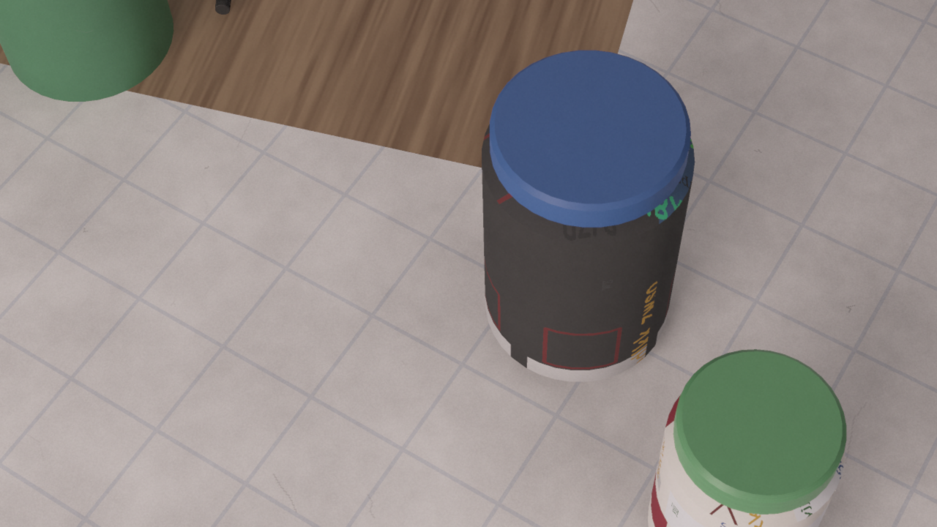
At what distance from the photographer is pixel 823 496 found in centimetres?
55.0

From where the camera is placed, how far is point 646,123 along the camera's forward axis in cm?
57.4

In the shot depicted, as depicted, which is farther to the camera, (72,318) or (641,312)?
(72,318)

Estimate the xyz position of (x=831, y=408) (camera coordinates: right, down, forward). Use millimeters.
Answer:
(134, 54, 548)

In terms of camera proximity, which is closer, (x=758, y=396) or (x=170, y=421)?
(x=758, y=396)

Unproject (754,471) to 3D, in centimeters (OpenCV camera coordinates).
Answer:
(10.3, 7.5, 53.6)

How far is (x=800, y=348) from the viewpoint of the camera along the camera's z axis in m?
0.680

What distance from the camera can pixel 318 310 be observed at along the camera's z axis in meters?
0.696

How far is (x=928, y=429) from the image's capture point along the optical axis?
25.88 inches

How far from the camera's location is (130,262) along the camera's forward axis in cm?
71.3

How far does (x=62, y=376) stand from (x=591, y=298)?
9.88 inches

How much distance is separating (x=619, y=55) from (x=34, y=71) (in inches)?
12.63

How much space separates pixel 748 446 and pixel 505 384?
0.158 metres

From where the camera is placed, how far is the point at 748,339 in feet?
2.240

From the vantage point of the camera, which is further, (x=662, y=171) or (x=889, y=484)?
(x=889, y=484)

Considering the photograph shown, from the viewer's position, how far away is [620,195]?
557 millimetres

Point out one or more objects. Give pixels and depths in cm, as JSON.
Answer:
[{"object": "jar", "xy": [583, 212], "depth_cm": 55.7}]

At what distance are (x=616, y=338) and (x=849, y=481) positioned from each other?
12.0 centimetres
